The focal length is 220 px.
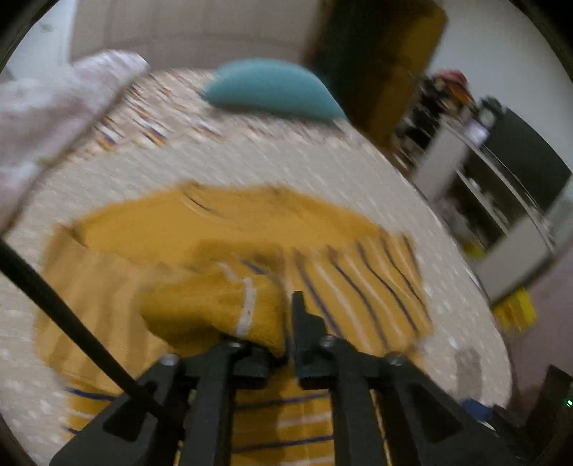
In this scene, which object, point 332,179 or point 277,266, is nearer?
point 277,266

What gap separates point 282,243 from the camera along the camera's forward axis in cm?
25.5

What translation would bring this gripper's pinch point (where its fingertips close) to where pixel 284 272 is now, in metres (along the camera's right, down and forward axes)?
(0.001, -0.001, 0.099)

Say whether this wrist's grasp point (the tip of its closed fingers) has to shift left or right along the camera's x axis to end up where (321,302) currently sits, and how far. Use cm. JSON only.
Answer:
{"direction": "right", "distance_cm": 3.6}

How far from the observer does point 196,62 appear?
1.25 metres

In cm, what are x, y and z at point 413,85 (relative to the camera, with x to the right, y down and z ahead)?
(139.0, -165.5, 160.0)

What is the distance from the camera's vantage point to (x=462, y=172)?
112.2 centimetres

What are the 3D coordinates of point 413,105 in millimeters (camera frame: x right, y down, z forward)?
(1280, -1323, 1574)

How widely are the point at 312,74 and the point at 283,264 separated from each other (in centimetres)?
69.7

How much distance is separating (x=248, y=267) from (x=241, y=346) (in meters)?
0.14

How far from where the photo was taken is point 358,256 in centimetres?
25.3

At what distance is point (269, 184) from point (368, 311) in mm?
236

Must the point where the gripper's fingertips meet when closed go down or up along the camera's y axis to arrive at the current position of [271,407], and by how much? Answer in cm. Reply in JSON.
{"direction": "down", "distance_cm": 10.4}

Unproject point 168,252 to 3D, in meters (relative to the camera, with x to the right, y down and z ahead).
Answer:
(-0.124, 0.013, 0.215)

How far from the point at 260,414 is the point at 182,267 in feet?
0.51

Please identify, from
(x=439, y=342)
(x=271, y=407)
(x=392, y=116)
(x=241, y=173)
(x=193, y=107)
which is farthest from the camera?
(x=392, y=116)

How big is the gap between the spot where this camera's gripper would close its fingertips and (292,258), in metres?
0.11

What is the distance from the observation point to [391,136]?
2057mm

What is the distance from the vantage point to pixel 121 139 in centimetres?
35.5

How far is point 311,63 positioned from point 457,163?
2.11m

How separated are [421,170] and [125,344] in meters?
1.93

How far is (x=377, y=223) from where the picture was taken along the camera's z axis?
34.2 centimetres

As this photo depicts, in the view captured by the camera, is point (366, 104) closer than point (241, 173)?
No

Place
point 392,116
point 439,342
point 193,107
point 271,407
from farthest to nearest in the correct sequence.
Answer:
point 392,116
point 193,107
point 439,342
point 271,407

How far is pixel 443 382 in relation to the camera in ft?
0.60

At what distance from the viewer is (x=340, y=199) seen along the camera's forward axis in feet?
1.17

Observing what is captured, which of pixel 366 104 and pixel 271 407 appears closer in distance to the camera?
pixel 271 407
